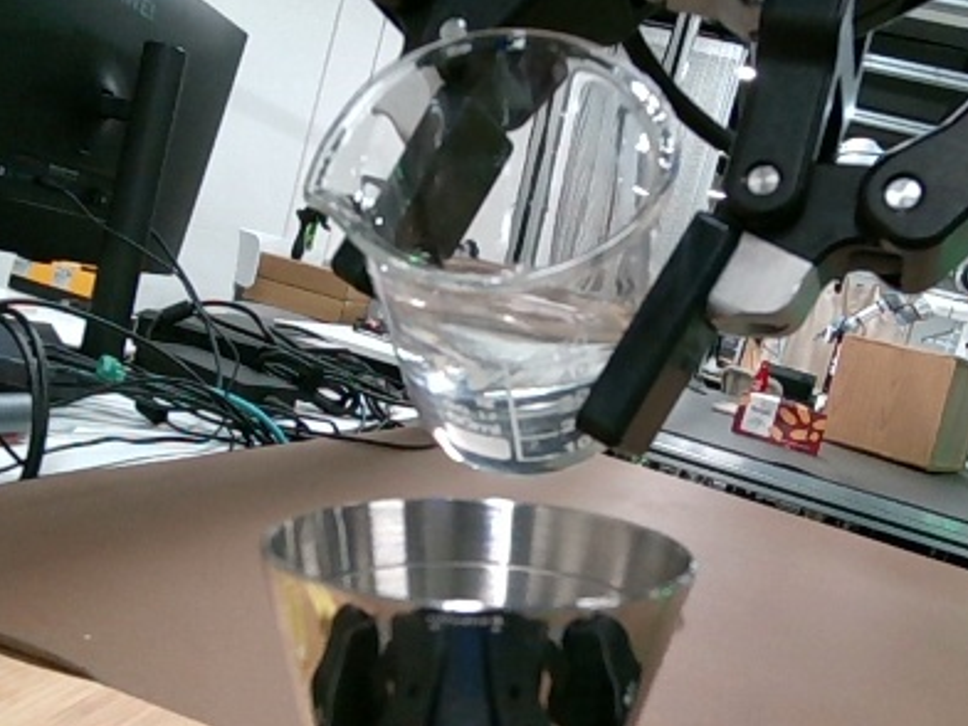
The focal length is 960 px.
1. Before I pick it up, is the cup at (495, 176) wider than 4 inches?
No.
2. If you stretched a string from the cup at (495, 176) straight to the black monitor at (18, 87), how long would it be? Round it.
33 inches.
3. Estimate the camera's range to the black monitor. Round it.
33 inches.
